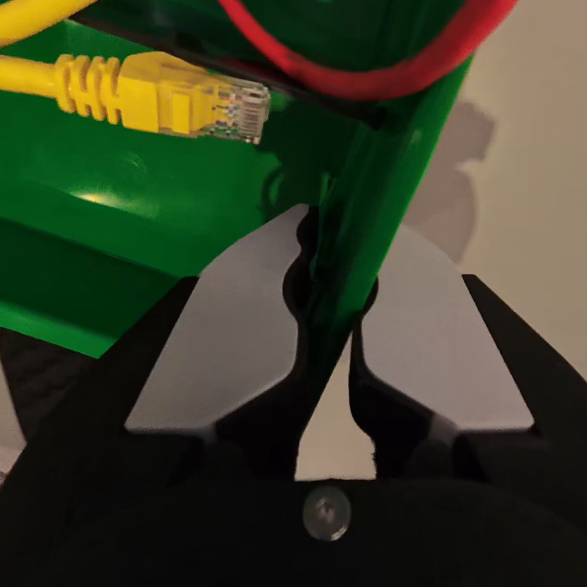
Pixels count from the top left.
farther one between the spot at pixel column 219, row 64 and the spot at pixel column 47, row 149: spot at pixel column 47, row 149
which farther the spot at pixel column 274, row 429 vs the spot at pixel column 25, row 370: spot at pixel column 25, row 370
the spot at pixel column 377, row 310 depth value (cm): 8.6
